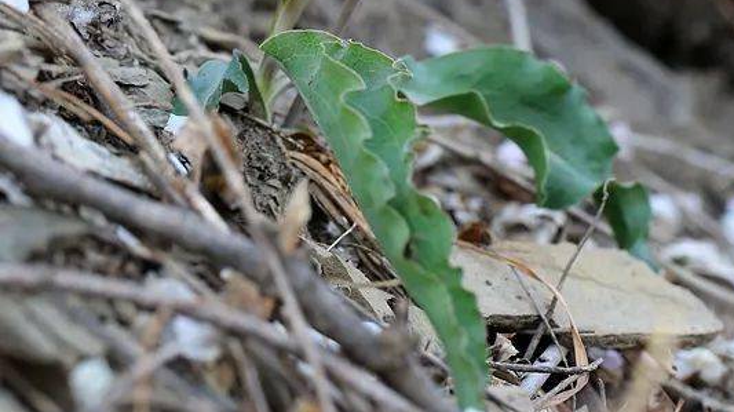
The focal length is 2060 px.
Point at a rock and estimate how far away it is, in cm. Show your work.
Position in the image: (585, 292)
Edges: (453, 259), (720, 325)
Span in the image = √((720 − 453)² + (325 − 259)²) = 275 px
Physical span ≈ 6.5 cm
Distance from the camera = focal length × physical span ÷ span in the image = 2060 × 6.5 ÷ 275 = 48.7 cm
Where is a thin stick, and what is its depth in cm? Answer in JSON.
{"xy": [255, 232], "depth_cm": 37.9}
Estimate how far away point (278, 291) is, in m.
0.379
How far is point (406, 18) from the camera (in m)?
0.644
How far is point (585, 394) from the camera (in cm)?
45.7
